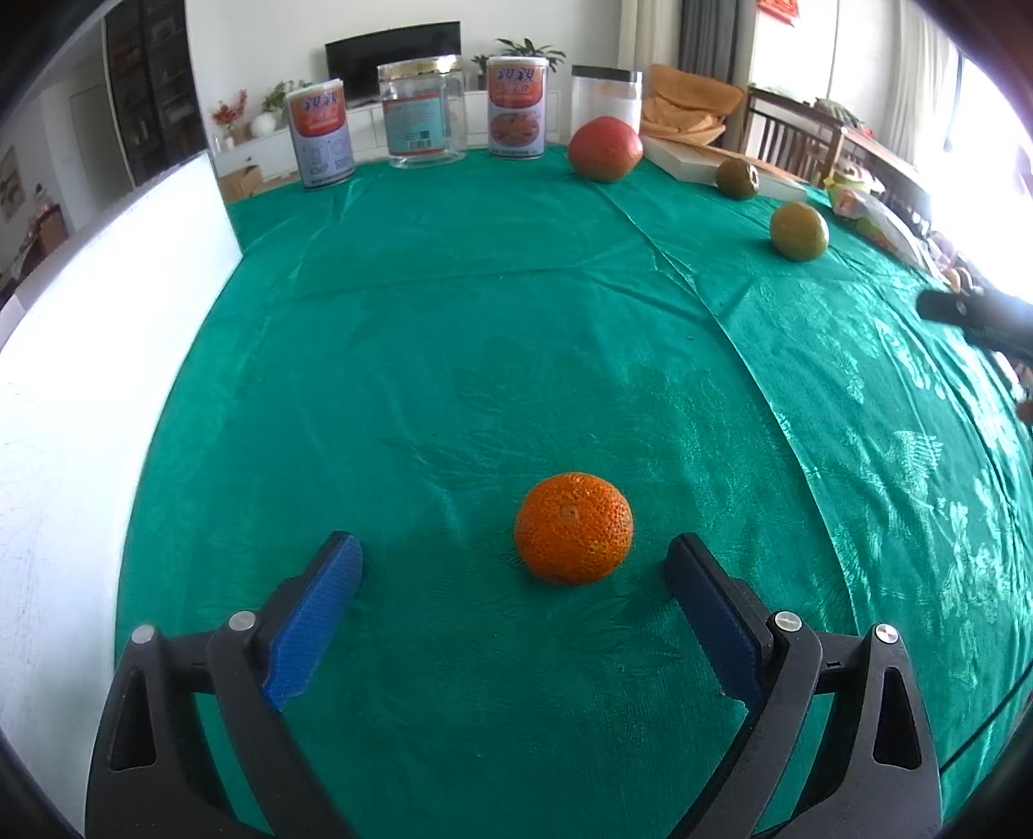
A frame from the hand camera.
The real width of the small orange mandarin is roughly 0.031 metres.
Out of the small orange mandarin and the red apple, closest to the camera is the small orange mandarin.
